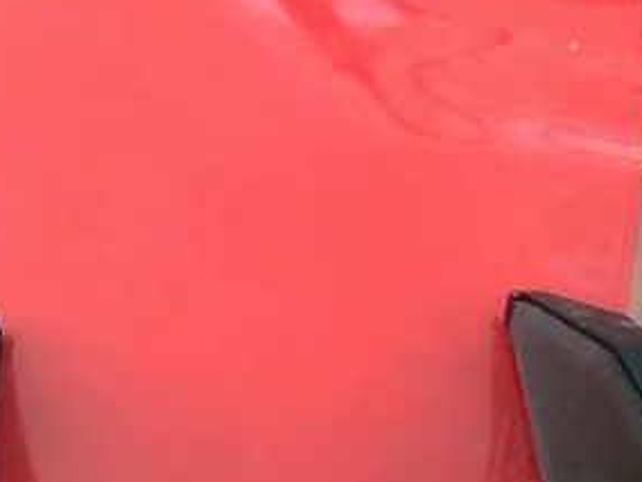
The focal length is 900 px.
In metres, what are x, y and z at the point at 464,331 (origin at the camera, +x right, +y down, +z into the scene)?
(0.021, 0.014, 0.135)

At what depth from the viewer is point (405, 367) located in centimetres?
13.2

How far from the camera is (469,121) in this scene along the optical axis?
0.514ft

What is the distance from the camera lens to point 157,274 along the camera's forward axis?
0.439ft

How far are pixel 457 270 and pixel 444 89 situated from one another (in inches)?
1.42

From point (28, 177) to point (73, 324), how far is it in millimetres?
28

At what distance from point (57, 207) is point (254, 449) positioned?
50 mm

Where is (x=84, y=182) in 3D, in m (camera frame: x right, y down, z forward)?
(-0.038, -0.010, 0.141)

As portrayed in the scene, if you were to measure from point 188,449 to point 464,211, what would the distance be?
0.191 feet

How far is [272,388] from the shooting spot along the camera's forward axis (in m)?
0.128

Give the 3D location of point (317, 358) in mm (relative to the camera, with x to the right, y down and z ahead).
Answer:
(-1, 17, 131)

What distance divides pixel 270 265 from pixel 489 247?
0.112 feet

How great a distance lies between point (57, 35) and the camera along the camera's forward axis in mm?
158

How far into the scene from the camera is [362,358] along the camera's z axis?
13.2cm

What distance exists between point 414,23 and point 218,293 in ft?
0.217

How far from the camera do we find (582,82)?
0.164 m

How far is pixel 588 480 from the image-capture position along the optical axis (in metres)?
0.099

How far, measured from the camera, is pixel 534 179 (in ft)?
0.498
